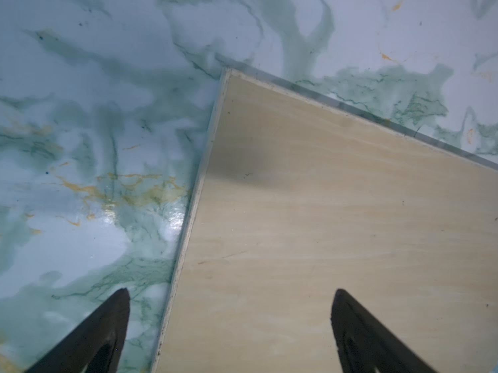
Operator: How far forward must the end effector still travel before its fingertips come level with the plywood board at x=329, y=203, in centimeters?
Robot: Approximately 6.9 cm
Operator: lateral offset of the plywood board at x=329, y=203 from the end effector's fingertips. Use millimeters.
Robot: Right: 72 mm
